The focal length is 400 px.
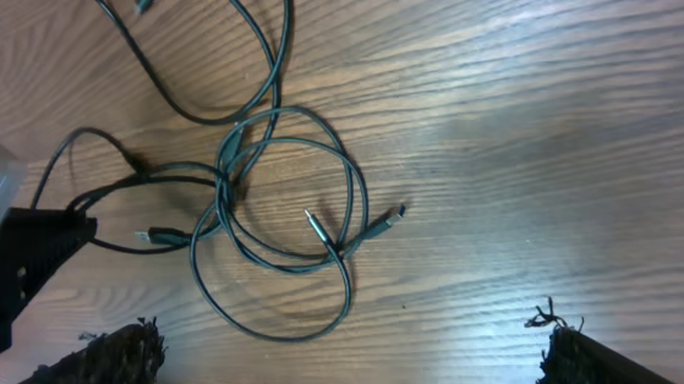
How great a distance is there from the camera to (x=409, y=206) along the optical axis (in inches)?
11.25

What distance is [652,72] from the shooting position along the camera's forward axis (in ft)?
0.68

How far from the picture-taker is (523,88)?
0.768 feet

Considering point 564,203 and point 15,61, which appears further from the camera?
point 15,61

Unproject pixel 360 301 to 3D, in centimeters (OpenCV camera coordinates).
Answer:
(1.6, 9.1, 32.8)

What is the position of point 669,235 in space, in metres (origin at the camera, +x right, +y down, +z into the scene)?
(0.192, 0.025, 0.222)

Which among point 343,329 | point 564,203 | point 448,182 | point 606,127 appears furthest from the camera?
point 343,329

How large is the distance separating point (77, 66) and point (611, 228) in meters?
0.47

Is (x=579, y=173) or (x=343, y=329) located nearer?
(x=579, y=173)

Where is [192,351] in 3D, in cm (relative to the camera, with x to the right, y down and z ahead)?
(-16.6, 17.8, 44.1)

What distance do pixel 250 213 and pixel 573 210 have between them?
0.818 feet

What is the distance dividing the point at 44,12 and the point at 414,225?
39.8 centimetres

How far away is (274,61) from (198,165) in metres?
0.12

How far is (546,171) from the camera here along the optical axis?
241mm

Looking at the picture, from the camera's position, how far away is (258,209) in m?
0.34

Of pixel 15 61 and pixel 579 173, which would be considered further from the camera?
pixel 15 61

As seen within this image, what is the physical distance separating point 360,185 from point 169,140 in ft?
0.62

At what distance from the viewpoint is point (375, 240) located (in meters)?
0.30

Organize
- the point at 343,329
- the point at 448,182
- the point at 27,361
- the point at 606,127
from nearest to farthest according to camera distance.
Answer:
1. the point at 606,127
2. the point at 448,182
3. the point at 343,329
4. the point at 27,361

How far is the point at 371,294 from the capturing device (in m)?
0.32

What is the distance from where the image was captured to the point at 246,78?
0.31m

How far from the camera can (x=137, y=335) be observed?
0.09 meters

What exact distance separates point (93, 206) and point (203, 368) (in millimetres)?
216
